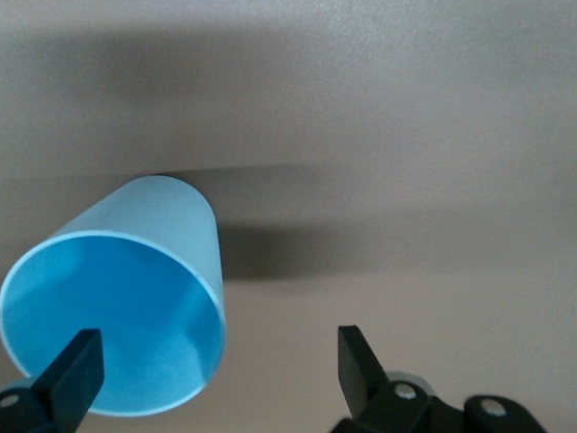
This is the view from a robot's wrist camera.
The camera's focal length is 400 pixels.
the pale blue cup left-right relation to gripper ... left
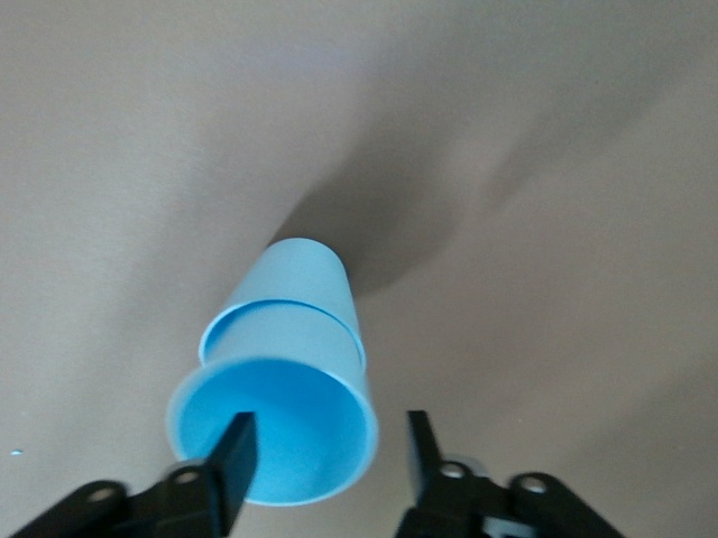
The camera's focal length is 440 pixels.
the sky-blue cup left-right relation to gripper ... left
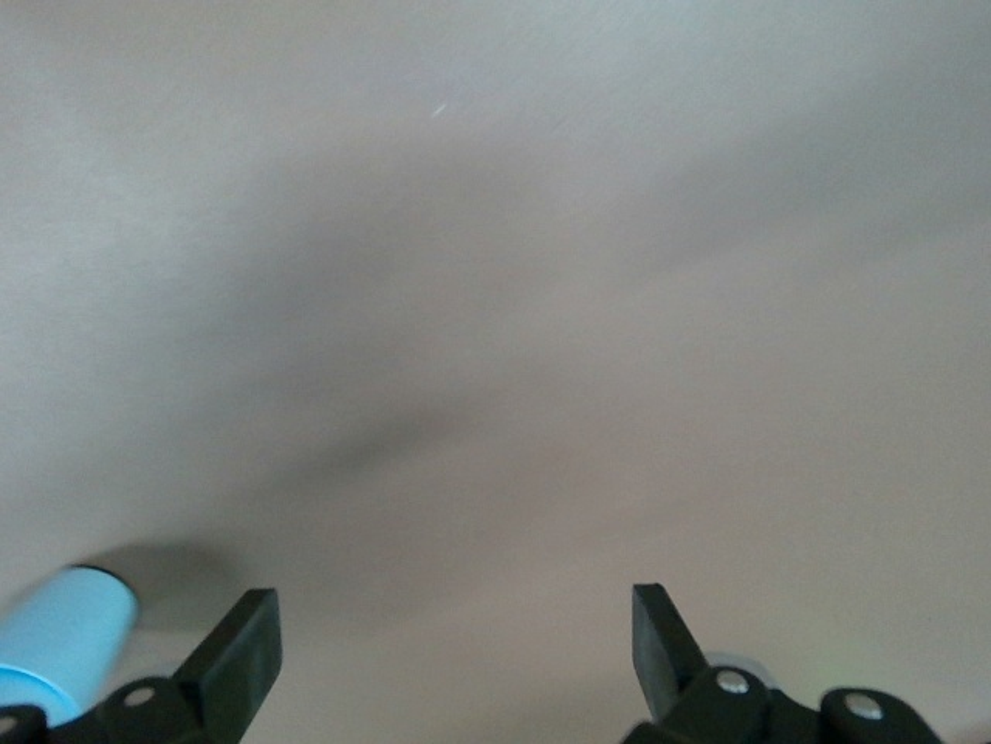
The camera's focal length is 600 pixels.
the sky-blue cup left-right relation to gripper ... left
